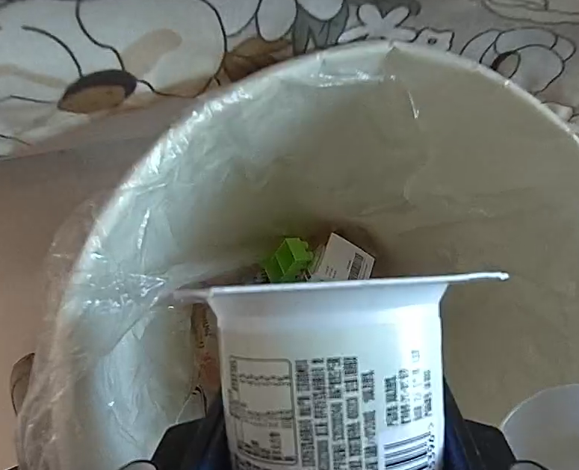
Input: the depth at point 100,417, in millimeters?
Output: Around 133 mm.
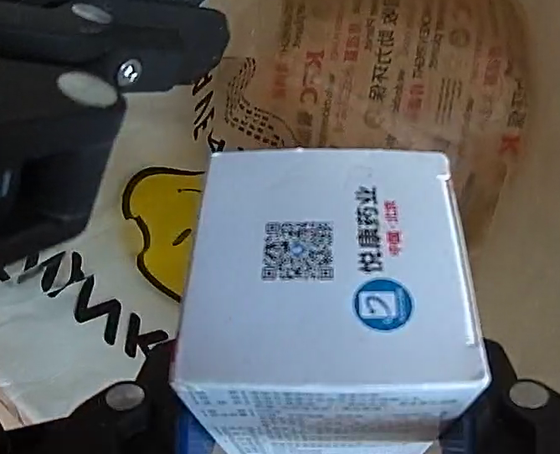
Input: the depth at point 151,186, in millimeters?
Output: Around 245 mm.
